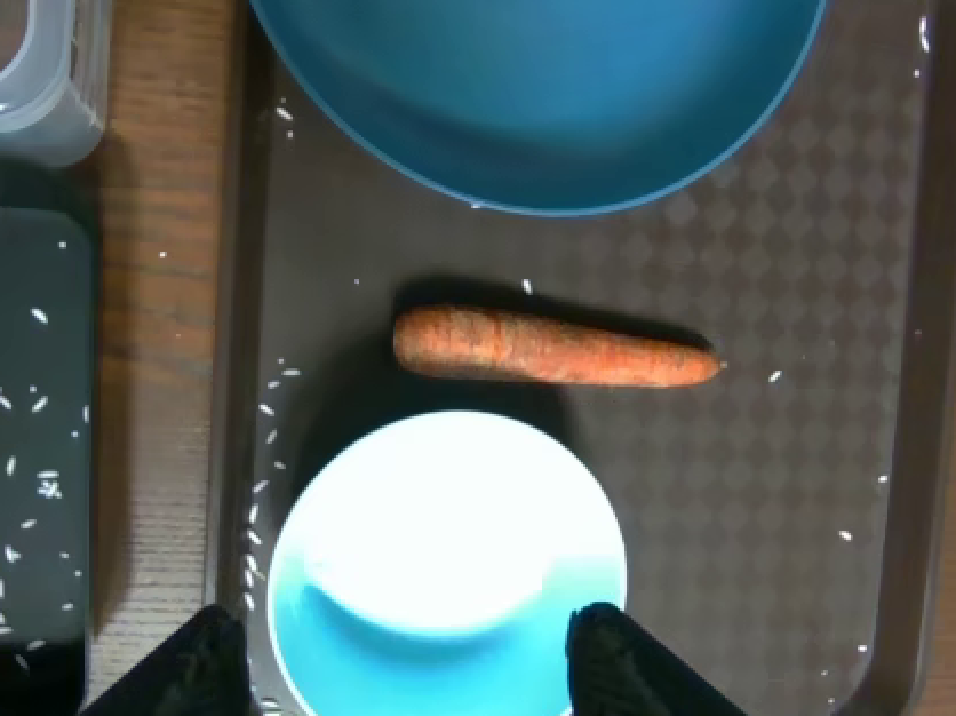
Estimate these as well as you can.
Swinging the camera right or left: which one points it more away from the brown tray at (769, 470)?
left

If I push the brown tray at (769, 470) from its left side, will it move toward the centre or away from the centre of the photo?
away from the centre

